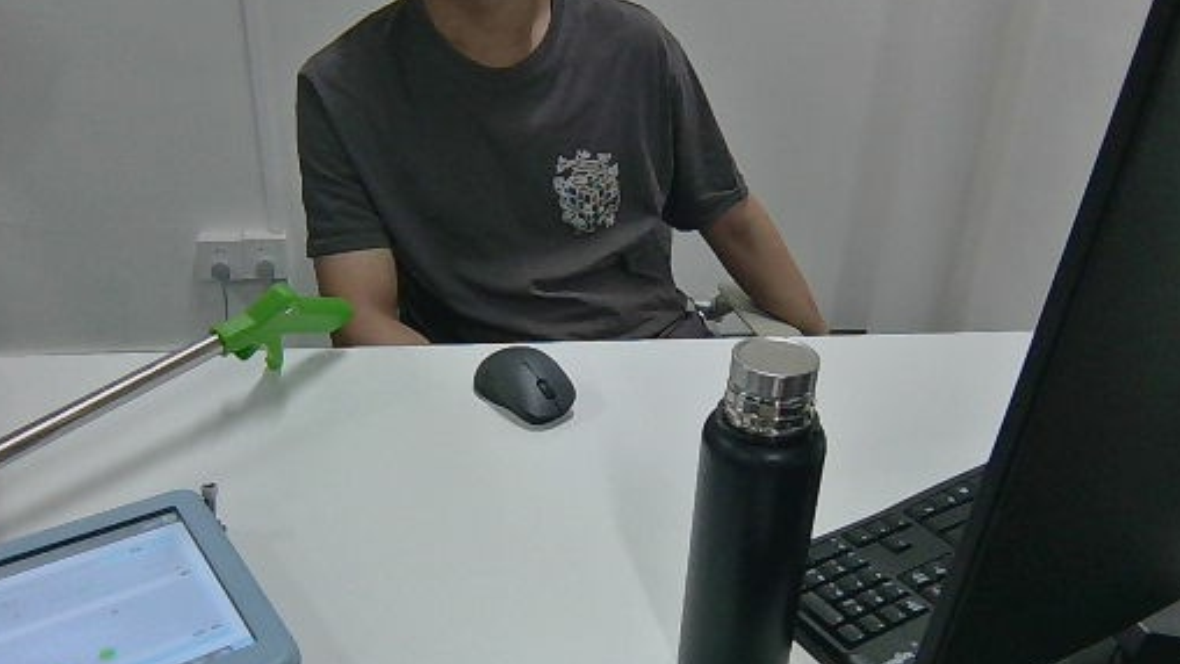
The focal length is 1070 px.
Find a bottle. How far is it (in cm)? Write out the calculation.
Location: (760, 470)
Edges: (695, 511), (812, 526)
Apparent size = √((812 - 695)² + (526 - 511)²) = 118 px
Physical size ≈ 6.7 cm
Depth = focal length · physical size / apparent size = 1070 · 6.7 / 118 = 60.8 cm
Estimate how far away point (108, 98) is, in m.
2.003
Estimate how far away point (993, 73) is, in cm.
199.9
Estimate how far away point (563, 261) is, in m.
1.269
